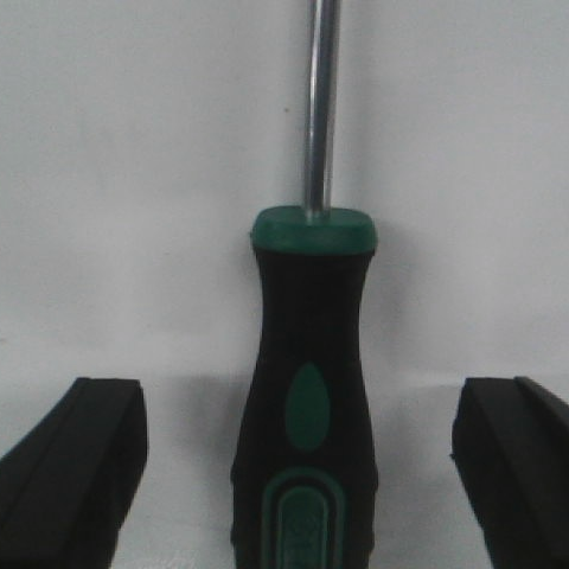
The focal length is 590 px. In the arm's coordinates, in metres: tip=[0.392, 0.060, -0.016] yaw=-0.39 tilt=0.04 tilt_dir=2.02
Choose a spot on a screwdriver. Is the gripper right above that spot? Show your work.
Screwdriver: at (302, 473)
Going straight down, the gripper lands at: (304, 412)
Gap right in the picture ≈ 0.000 m
Gap up in the picture ≈ -0.010 m
Picture right, in the arm's axes = (cos(yaw), sin(yaw)) = (cos(-0.39), sin(-0.39)) = (0.925, -0.380)
Picture up, in the arm's axes = (-sin(yaw), cos(yaw)) = (0.380, 0.925)
Move = gap right × picture right + gap up × picture up = 0.000 × (0.925, -0.380) + (-0.010) × (0.380, 0.925) = (-0.004, -0.009) m
Target = tip + move = (0.392, 0.060) + (-0.004, -0.009) = (0.388, 0.051) m
Distance to move = √((-0.004)² + (-0.009)²) = 0.010 m
Lined up (within 0.02 m)? 0.010 < 0.02, so yes
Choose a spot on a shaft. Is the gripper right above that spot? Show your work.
Shaft: at (324, 46)
Going straight down, the gripper lands at: (304, 412)
Gap right in the picture ≈ 0.001 m
Gap up in the picture ≈ 0.071 m
Picture right, in the arm's axes = (cos(yaw), sin(yaw)) = (cos(-0.39), sin(-0.39)) = (0.925, -0.380)
Picture up, in the arm's axes = (-sin(yaw), cos(yaw)) = (0.380, 0.925)
Move = gap right × picture right + gap up × picture up = 0.001 × (0.925, -0.380) + 0.071 × (0.380, 0.925) = (0.028, 0.065) m
Target = tip + move = (0.392, 0.060) + (0.028, 0.065) = (0.420, 0.125) m
Distance to move = √(0.028² + 0.065²) = 0.071 m
Lined up (within 0.02 m)? 0.071 ≥ 0.02, so no
